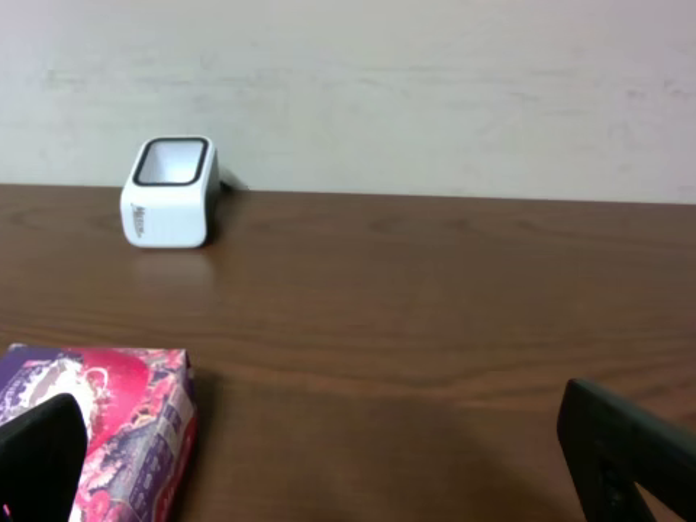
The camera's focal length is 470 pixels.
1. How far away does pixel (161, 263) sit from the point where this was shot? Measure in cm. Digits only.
45.9
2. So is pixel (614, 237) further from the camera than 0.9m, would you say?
No
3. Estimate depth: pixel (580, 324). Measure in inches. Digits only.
15.4
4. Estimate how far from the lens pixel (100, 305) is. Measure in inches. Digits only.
15.7
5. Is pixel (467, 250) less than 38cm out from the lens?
No
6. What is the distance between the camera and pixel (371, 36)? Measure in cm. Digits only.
51.9
